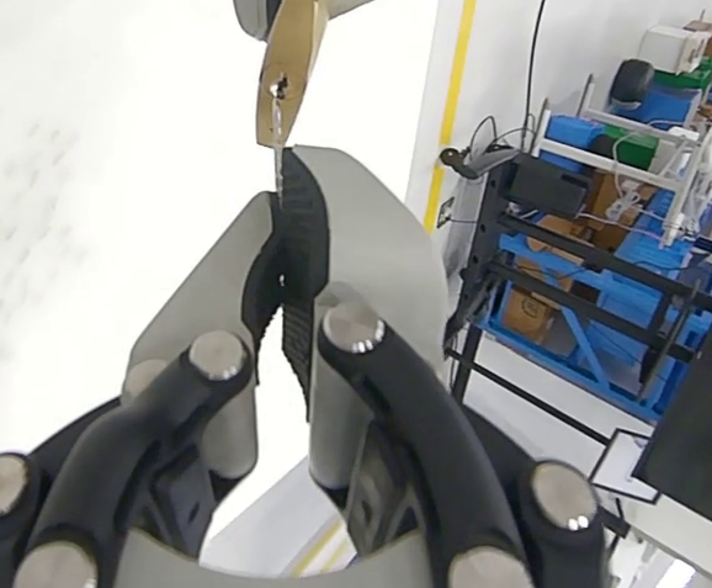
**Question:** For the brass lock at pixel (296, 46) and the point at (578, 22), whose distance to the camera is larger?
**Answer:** point at (578, 22)

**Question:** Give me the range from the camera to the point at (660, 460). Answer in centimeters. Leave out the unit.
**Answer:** 265.6

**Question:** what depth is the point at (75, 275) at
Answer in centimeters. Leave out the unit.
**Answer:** 31.5

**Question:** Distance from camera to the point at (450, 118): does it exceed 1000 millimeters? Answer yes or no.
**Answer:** Yes

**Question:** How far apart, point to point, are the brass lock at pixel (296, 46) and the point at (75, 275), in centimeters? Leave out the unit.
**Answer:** 22.4

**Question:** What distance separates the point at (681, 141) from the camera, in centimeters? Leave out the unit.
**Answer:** 345.7

